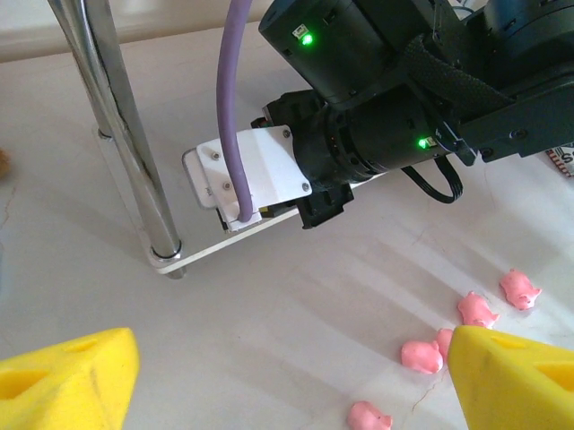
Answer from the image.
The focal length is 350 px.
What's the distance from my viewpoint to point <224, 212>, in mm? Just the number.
219
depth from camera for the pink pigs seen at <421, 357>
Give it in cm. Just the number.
36.4
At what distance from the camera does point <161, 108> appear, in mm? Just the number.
421
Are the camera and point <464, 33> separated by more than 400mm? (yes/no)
No.
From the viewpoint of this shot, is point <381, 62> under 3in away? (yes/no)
No.
